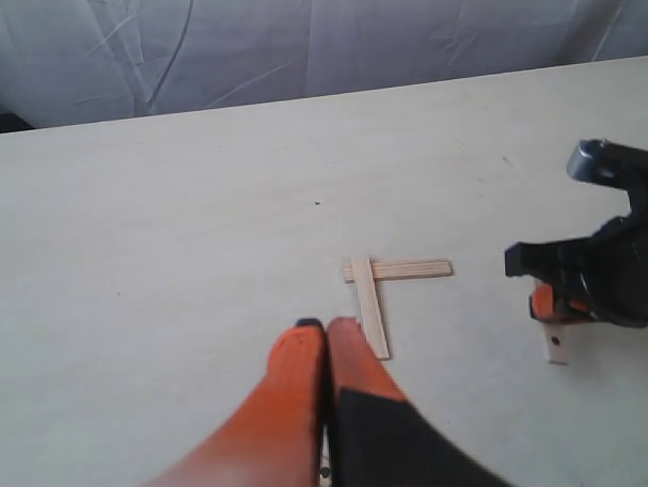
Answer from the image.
(1) What depth would a depth sensor at the camera report for the point at (222,247) in mm? Leave out the unit.
Solution: 536
(2) What's the range from the camera to the point at (65,85) in mm? Leave out the unit.
Solution: 745
(3) Does the point at (277,292) or the point at (192,104) sit farther from the camera?
Solution: point at (192,104)
(4) I'd like to know the distance between the point at (277,292) and the point at (65,85). Use mm. Leave out the unit.
Solution: 485
(5) i need the depth for the point at (222,332)
Use mm. Leave out the unit.
Solution: 474
(6) Estimate the distance that separates the point at (192,104) and the point at (526,325). Use mm. Leave out the unit.
Solution: 591
